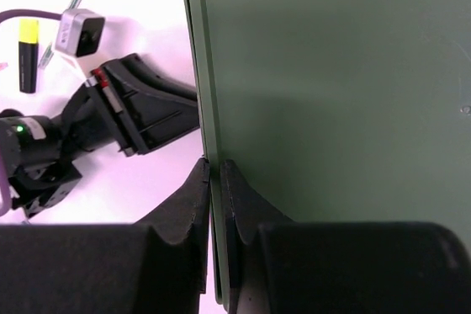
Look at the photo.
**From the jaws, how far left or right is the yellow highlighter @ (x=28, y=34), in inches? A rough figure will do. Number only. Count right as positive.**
-10

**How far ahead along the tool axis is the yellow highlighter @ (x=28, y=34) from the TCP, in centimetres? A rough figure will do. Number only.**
31

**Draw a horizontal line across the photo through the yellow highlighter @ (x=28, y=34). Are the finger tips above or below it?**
below

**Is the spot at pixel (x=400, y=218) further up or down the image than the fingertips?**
down

